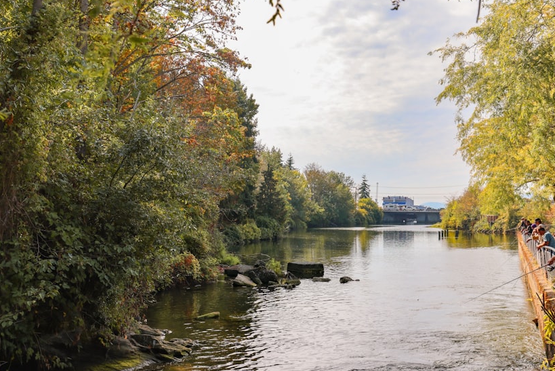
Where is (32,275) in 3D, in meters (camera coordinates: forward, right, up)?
(8.42, -3.95, -1.45)

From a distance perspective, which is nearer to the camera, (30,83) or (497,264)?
(30,83)

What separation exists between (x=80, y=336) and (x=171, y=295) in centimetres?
1055

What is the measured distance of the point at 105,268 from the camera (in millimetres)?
9752

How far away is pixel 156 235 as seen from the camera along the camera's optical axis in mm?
10579

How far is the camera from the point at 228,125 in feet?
72.4

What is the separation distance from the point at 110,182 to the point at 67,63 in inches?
107

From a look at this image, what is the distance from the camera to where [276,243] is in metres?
52.3

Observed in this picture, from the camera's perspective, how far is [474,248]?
151 feet

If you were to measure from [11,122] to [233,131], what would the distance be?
1516 centimetres

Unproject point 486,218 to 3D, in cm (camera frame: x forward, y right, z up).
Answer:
(7841, 3207, -511)

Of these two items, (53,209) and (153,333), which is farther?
(153,333)

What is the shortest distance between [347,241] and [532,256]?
3996 centimetres

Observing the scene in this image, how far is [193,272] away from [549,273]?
1350 centimetres

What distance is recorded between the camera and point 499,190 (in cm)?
3236

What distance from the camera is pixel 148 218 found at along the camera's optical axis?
10386mm

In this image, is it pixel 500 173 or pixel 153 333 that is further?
pixel 500 173

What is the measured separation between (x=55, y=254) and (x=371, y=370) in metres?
6.56

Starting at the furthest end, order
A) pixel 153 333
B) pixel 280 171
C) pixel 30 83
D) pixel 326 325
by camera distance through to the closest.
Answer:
pixel 280 171
pixel 326 325
pixel 153 333
pixel 30 83

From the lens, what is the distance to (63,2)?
996cm

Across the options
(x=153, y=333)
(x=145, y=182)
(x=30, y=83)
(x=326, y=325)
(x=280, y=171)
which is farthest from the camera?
(x=280, y=171)

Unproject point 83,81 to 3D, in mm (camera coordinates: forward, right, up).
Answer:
(11036, -4074, 2177)

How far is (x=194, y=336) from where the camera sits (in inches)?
548
